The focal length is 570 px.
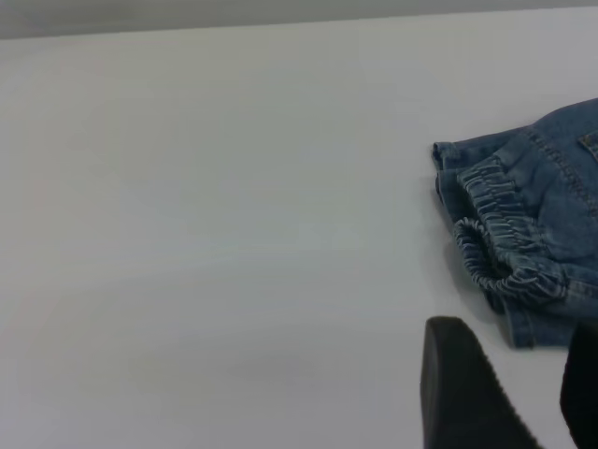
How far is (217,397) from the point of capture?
442 millimetres

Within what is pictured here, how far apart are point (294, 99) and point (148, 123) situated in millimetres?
163

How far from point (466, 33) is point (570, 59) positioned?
0.13 meters

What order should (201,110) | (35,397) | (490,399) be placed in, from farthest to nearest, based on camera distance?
(201,110), (35,397), (490,399)

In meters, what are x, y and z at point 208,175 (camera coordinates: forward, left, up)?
(0.576, 0.097, 0.057)

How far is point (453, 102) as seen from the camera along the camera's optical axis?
65.0cm

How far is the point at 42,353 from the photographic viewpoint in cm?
46.5

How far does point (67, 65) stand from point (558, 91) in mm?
569

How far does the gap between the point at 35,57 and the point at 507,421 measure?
73.0 cm

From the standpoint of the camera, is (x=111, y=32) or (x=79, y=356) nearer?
(x=79, y=356)

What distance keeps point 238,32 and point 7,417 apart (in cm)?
50.1

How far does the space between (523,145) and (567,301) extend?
17.6 cm

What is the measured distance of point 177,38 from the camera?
0.71 m

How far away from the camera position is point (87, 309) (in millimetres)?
488

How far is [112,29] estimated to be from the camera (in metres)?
0.74

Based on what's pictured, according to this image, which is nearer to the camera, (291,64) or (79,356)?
(79,356)

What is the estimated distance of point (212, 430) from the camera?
0.43 m

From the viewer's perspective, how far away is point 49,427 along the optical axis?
0.43 meters

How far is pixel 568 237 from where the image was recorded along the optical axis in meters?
0.51

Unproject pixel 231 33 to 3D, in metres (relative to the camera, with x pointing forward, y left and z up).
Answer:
(0.715, 0.092, 0.248)

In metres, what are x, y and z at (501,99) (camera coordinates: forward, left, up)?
(0.654, -0.222, 0.151)

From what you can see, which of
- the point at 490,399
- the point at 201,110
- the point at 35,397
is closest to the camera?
the point at 490,399

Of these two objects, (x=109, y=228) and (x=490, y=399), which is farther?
(x=109, y=228)
